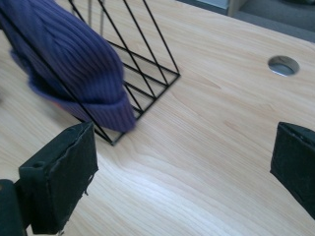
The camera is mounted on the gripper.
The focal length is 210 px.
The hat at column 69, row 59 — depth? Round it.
Depth: 21 centimetres.
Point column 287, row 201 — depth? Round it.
Depth: 23 centimetres.
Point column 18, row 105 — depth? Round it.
Depth: 35 centimetres.
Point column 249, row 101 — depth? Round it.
Depth: 31 centimetres.
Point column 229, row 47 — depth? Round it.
Depth: 38 centimetres.
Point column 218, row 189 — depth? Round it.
Depth: 25 centimetres.
